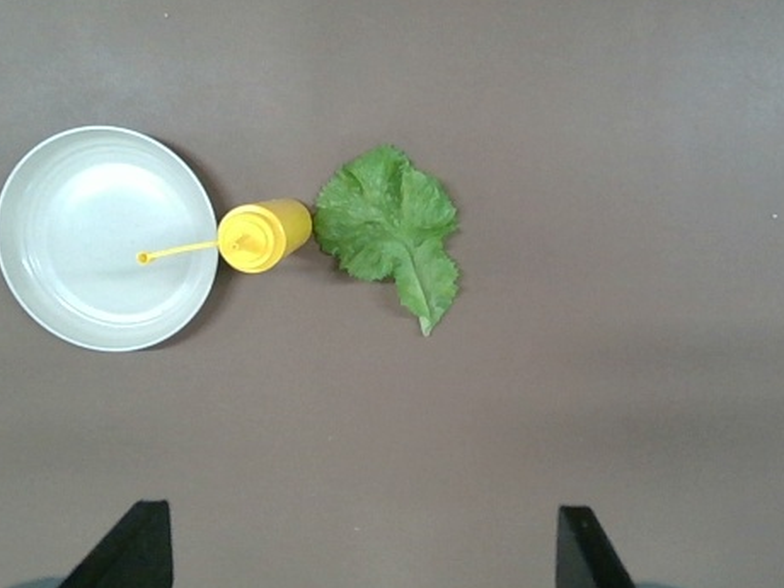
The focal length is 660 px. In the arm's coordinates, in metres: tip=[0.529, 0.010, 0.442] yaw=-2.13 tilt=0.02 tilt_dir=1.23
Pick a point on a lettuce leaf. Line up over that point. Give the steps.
Lettuce leaf: pixel (384, 217)
Going straight down, the gripper lands at: (405, 290)
Gap right in the picture ≈ -0.018 m
Gap up in the picture ≈ 0.064 m
Picture right, in the arm's axes = (cos(yaw), sin(yaw)) = (cos(-2.13), sin(-2.13)) = (-0.531, -0.848)
Picture up, in the arm's axes = (-sin(yaw), cos(yaw)) = (0.848, -0.531)
Move = gap right * picture right + gap up * picture up = -0.018 * (-0.531, -0.848) + 0.064 * (0.848, -0.531) = (0.064, -0.019) m
Goal = tip + move = (0.529, 0.010) + (0.064, -0.019) = (0.593, -0.009) m
Length of the move = sqrt(0.064^2 + (-0.019)^2) = 0.067 m
Lined up before moving (within 0.02 m)? 0.067 >= 0.02, so no
